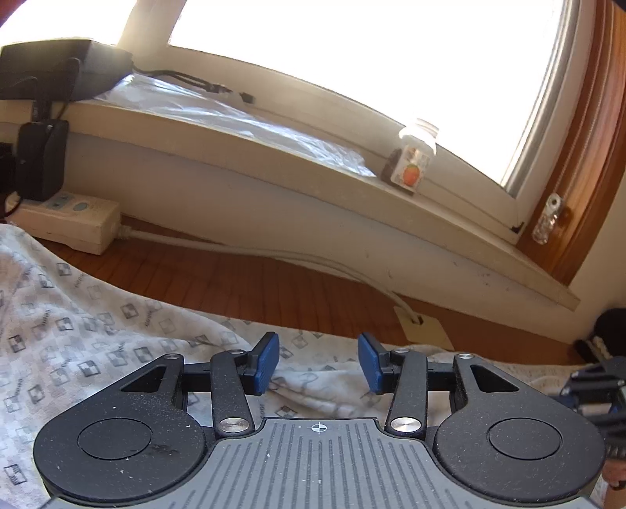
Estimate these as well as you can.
Between pixel (70, 226) and pixel (272, 278), which is nearer the lens?
Answer:
pixel (70, 226)
Which is further into the scene, pixel (183, 304) or pixel (226, 226)?
Answer:
pixel (226, 226)
Hey, which is nearer the camera, pixel (407, 478) or pixel (518, 295)?
Answer:
pixel (407, 478)
How far does pixel (272, 278) sit from pixel (518, 295) in centimetres? Just the number.
Answer:
37.7
the depth at pixel (213, 235) in centimetres? Just the number.
Answer:
26.6
How much distance lies between pixel (183, 304) and pixel (407, 478), point to point in centimetres? Just the number.
Answer:
18.8
